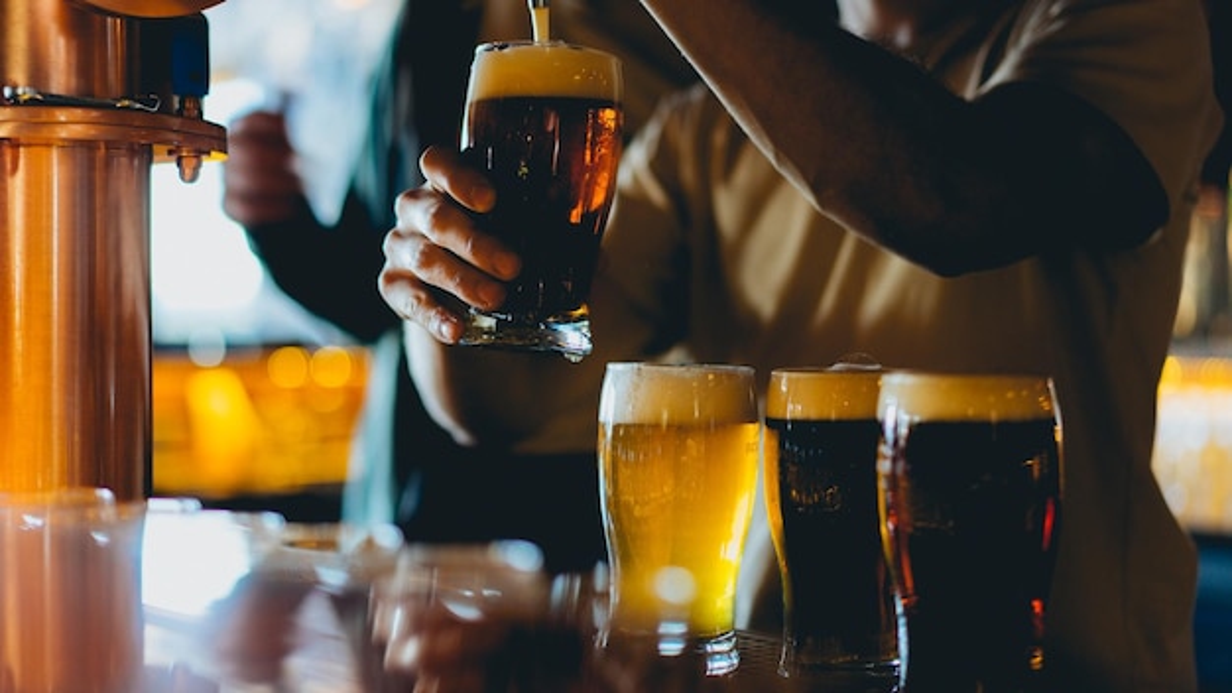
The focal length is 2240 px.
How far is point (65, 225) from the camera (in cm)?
100.0
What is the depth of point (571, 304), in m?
1.13
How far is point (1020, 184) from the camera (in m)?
1.34
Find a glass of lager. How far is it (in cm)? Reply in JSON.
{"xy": [544, 184], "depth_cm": 108.4}
